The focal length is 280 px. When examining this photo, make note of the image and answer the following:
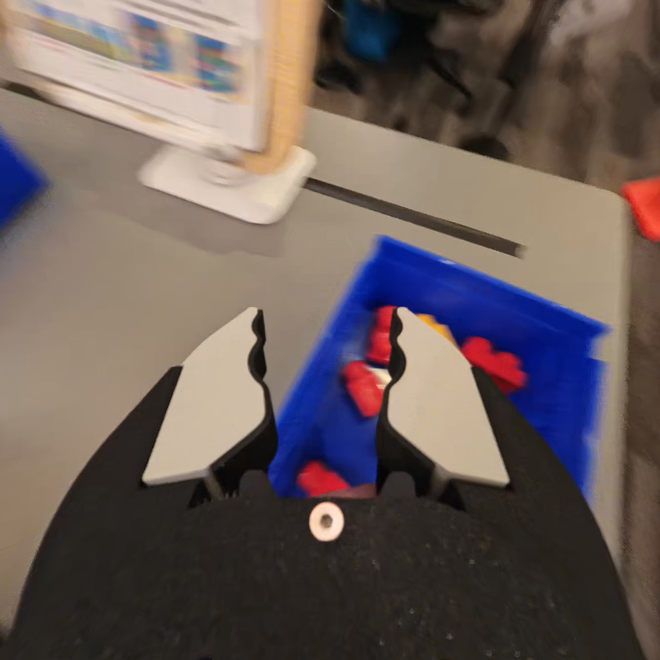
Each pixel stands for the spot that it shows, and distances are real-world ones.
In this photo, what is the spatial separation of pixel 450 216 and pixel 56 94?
50.4 cm

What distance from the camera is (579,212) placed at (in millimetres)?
412

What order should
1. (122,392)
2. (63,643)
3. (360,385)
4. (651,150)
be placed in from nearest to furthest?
1. (63,643)
2. (360,385)
3. (122,392)
4. (651,150)

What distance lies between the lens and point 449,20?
187.2 centimetres

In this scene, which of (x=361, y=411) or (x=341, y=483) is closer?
(x=341, y=483)

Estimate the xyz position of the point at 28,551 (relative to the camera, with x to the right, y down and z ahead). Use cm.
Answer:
(-28.6, 20.9, 26.2)

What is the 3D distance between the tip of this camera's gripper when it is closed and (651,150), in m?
2.331

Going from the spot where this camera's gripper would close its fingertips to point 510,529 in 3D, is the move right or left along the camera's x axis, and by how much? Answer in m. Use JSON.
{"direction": "right", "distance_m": 0.035}

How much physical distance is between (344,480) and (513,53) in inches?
97.85

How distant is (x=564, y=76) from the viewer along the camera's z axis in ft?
5.494

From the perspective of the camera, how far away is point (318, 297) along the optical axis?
362mm

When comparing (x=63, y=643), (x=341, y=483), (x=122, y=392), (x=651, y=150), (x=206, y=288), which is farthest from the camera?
(x=651, y=150)

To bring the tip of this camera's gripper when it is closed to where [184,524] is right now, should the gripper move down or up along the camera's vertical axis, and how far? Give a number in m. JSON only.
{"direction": "down", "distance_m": 0.044}

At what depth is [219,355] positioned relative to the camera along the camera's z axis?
94 mm

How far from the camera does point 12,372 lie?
12.77 inches

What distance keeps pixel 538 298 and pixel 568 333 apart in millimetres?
49

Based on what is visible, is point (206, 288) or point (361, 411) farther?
point (206, 288)

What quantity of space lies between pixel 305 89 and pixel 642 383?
57.75 inches

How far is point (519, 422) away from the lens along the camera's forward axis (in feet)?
0.237

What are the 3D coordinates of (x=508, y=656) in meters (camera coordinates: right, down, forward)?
(0.024, 0.043, 0.036)

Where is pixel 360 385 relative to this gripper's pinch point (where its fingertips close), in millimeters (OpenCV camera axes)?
(32, 67, 141)

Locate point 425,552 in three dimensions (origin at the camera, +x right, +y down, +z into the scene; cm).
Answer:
(1.6, 3.7, 4.5)

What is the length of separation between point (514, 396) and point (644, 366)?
4.067ft

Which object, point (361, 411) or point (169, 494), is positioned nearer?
point (169, 494)

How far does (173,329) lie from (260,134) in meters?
0.240

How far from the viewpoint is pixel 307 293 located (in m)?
0.364

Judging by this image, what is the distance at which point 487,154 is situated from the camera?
4.576 feet
